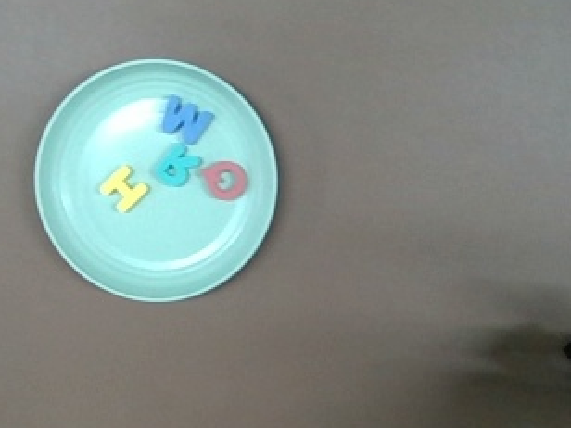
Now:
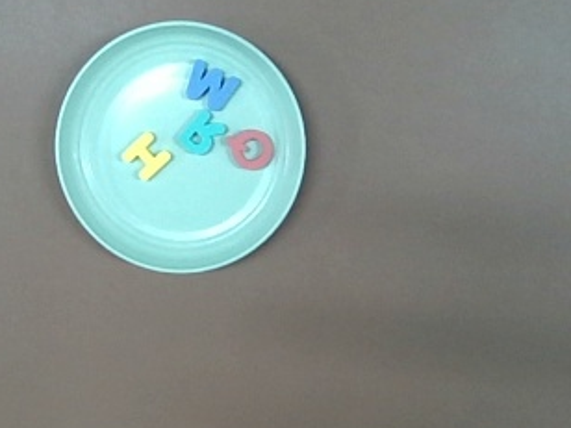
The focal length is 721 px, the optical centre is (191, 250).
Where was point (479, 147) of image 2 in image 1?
[444, 173]
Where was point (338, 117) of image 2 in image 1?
[308, 148]
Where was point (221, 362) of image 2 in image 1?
[202, 388]
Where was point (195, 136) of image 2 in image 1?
[171, 168]
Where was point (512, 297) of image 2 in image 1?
[483, 318]
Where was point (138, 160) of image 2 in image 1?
[115, 192]
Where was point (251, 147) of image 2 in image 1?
[225, 178]
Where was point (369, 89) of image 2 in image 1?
[337, 120]
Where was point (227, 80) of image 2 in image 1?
[200, 114]
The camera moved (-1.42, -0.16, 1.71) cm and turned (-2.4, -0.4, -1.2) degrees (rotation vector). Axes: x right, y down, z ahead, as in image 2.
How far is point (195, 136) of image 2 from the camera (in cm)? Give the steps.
Match in image 1: (171, 168)
Lens distortion: small
Corrected for the turn = (171, 168) rotated by (2.4, 0.4, 1.2) degrees = (178, 137)
Parallax in x = 178 - 195 = -17 px
Pixels from centre = 178 - 191 = -13 px
Depth = (focal length * move right - pixels from centre * move ahead) / parallax = (721 * (-1.42) - (-13) * 1.71) / (-17) = (-1023.82 - (-22.23)) / (-17) = -1001.59 / (-17) = 58.9 cm
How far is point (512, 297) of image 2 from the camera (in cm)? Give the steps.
Match in image 1: (483, 318)
Lens distortion: small
Corrected for the turn = (483, 318) rotated by (2.4, 0.4, 1.2) degrees = (487, 294)
Parallax in x = 487 - 512 = -25 px
Pixels from centre = 487 - 191 = 296 px
Depth = (focal length * move right - pixels from centre * move ahead) / parallax = (721 * (-1.42) - 296 * 1.71) / (-25) = (-1023.82 - 506.16) / (-25) = -1529.98 / (-25) = 61.2 cm
